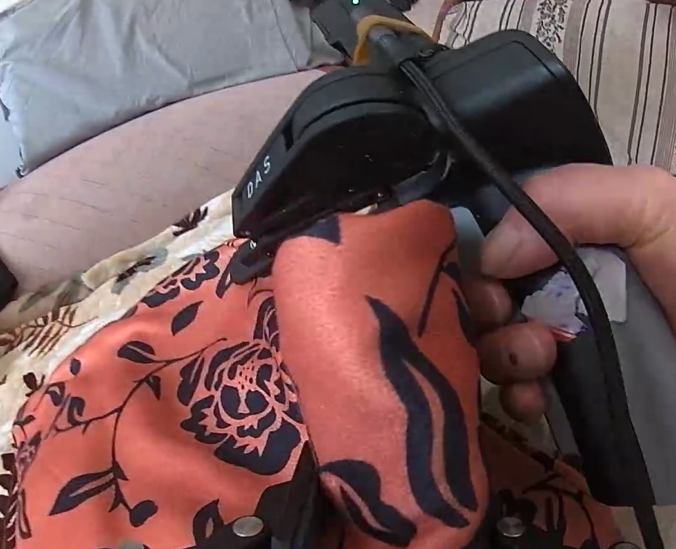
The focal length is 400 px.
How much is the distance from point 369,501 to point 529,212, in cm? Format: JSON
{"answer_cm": 7.5}
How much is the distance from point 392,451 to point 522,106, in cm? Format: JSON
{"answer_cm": 8.5}
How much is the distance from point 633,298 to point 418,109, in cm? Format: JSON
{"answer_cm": 7.4}
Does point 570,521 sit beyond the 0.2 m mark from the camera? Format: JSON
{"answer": false}
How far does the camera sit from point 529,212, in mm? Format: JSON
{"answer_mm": 85}
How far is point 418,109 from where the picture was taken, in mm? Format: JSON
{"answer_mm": 93}
